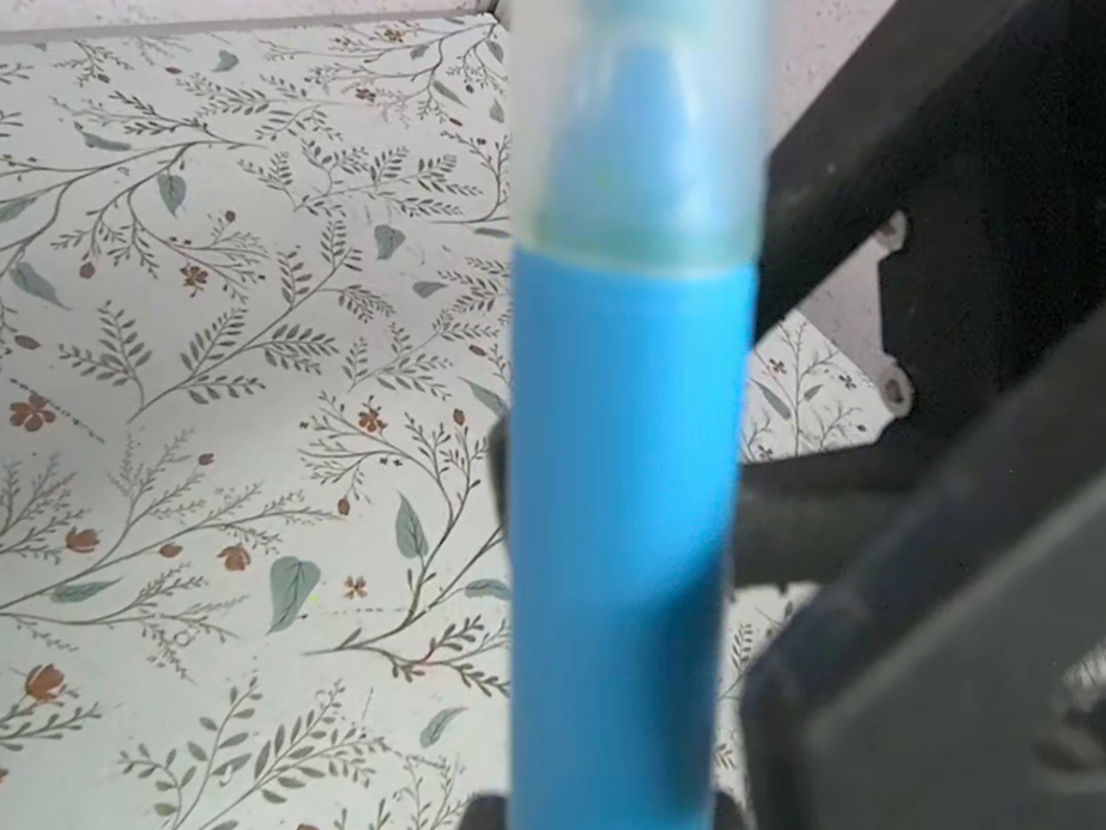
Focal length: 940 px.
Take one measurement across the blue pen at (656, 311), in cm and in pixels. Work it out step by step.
Physical span: about 1.4 cm
Edges: (515, 310), (753, 312)
Apparent span = sqrt((753 - 515)^2 + (312 - 310)^2) = 238 px
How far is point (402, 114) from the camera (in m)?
0.66
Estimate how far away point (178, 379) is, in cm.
43.1
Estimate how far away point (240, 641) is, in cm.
36.3
